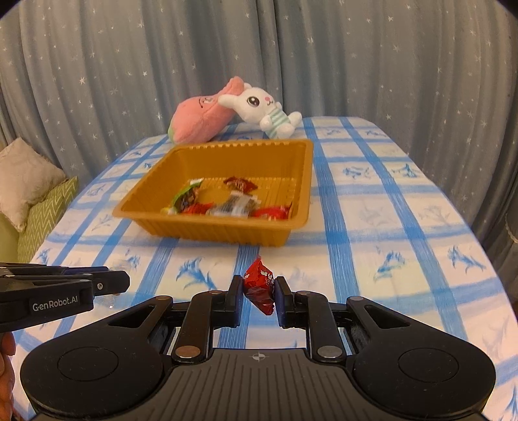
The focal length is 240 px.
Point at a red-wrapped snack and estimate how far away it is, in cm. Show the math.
Pixel: (245, 186)
Edges: (227, 178), (253, 190)
Apparent span = √((253 - 227)² + (190 - 178)²) = 29 px
True span ≈ 5.1 cm
Distance = focal length · true span / apparent span = 240 · 5.1 / 29 = 42.2 cm
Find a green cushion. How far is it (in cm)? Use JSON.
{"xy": [51, 215], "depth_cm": 69.3}
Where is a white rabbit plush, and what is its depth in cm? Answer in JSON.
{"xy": [254, 106], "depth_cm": 49.9}
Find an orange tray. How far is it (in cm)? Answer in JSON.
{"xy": [277, 165], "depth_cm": 41.3}
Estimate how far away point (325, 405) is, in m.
0.04
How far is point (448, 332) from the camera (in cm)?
17.4
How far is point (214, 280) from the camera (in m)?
0.28
